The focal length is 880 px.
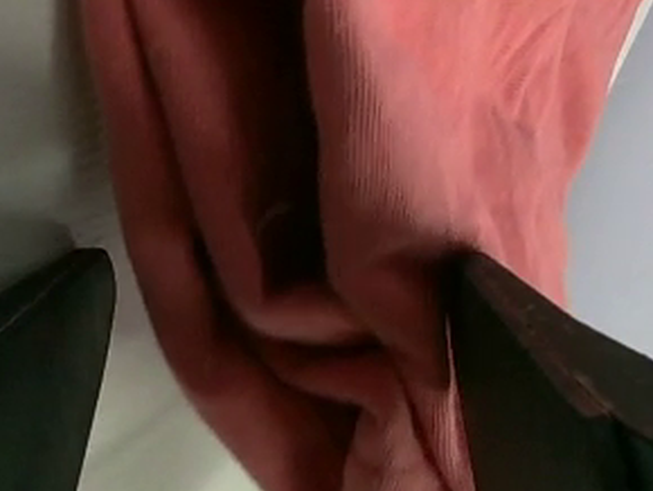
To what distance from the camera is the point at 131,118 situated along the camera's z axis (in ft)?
0.392

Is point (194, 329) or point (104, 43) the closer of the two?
point (104, 43)

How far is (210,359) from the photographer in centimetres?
14.3

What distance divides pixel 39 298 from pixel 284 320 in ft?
0.124

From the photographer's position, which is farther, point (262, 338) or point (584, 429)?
point (262, 338)

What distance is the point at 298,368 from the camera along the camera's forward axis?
14.7 centimetres

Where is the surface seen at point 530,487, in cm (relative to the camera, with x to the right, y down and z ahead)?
(2.3, 2.7, 10.3)

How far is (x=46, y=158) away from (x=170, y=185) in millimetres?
18

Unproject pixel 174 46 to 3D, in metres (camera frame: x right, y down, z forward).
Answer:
(-0.020, -0.026, 0.113)

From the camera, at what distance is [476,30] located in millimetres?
165

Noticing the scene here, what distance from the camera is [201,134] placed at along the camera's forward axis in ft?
0.392

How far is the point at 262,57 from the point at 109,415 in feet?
0.318

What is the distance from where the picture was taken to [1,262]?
125mm

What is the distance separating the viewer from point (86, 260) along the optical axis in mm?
139

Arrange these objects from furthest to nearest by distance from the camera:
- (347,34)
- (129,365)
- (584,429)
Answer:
(129,365) > (347,34) > (584,429)

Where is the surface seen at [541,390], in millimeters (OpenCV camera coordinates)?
(23, 15, 96)

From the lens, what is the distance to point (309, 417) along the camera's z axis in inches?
6.05

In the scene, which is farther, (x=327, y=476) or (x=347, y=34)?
(x=327, y=476)

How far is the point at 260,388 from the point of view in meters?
0.148

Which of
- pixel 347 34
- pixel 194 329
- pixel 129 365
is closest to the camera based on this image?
pixel 347 34

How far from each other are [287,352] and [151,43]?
0.190 feet

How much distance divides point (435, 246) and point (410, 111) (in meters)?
0.022
